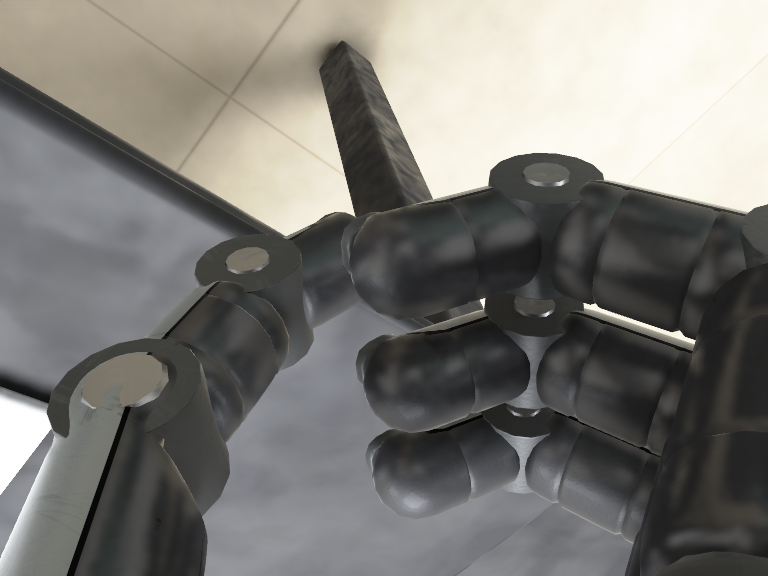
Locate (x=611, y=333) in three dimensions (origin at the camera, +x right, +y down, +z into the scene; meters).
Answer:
(0.034, 0.007, 0.096)

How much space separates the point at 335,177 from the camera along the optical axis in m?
0.974

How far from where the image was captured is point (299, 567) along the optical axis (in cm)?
23.6

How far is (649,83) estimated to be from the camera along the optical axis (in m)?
0.965

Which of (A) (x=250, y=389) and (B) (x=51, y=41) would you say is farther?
(B) (x=51, y=41)

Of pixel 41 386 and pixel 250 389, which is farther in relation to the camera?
pixel 41 386

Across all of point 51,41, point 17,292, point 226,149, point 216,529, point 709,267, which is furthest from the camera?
point 226,149

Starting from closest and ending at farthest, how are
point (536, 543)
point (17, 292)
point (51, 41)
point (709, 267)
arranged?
point (709, 267)
point (17, 292)
point (536, 543)
point (51, 41)

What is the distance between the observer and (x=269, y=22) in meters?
0.826

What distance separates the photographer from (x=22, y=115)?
4.90 inches

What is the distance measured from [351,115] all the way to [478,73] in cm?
31.1

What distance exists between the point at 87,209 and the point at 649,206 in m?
0.114

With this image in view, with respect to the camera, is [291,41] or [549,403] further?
[291,41]

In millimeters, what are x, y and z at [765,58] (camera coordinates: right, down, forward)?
(582, -350, 971)

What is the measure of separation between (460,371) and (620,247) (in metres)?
0.030

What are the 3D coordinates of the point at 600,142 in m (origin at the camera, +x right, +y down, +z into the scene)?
(0.344, -0.231, 1.012)

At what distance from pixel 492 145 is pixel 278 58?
34.7 cm

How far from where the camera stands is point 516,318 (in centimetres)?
10.1

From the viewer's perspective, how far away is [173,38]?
819mm

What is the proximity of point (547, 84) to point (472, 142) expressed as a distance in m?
0.136

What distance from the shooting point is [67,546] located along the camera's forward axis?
0.226 feet

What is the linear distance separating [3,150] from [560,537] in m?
0.249

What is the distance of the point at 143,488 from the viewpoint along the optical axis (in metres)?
0.077
